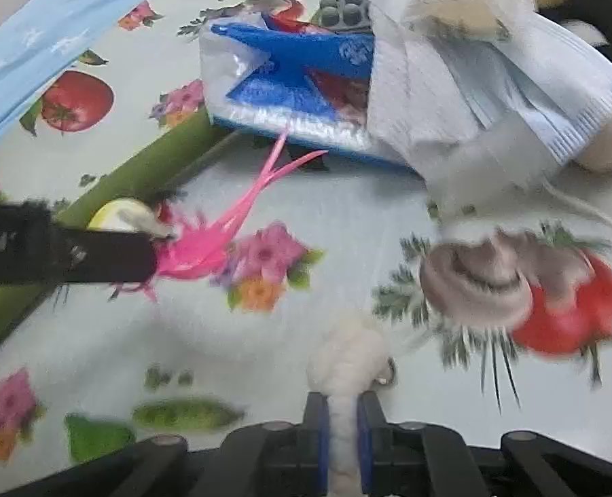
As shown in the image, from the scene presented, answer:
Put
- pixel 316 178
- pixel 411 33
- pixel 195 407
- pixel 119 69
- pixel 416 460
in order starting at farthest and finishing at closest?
pixel 119 69 > pixel 316 178 > pixel 411 33 > pixel 195 407 > pixel 416 460

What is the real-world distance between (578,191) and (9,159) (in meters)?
0.395

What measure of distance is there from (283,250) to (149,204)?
0.348ft

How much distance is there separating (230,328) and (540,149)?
17.8 centimetres

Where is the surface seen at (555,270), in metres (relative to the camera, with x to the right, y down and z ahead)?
(0.123, 0.010, 0.227)

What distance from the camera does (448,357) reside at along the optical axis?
0.214m

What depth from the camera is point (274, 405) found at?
0.217 metres

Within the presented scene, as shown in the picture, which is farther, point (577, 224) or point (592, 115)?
point (577, 224)

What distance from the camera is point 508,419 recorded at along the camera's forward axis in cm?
18.9

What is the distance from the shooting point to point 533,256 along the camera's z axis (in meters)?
0.235

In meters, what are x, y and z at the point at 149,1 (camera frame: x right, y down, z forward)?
(-0.173, -0.271, 0.486)

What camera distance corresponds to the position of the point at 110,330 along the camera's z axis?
0.857ft

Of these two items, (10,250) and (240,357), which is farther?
(240,357)

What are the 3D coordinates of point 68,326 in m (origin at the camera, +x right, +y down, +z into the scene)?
(-0.139, 0.044, 0.269)

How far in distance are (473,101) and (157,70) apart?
0.289 metres

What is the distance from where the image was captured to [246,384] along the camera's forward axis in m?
0.226

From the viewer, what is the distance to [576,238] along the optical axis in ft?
0.772

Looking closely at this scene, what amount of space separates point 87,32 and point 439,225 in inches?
19.28

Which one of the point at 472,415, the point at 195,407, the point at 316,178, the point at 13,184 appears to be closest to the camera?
the point at 472,415

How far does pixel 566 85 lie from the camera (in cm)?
21.6

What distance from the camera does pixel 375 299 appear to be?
0.788 feet

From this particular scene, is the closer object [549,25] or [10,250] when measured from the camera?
[10,250]

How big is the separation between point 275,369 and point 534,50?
0.207m
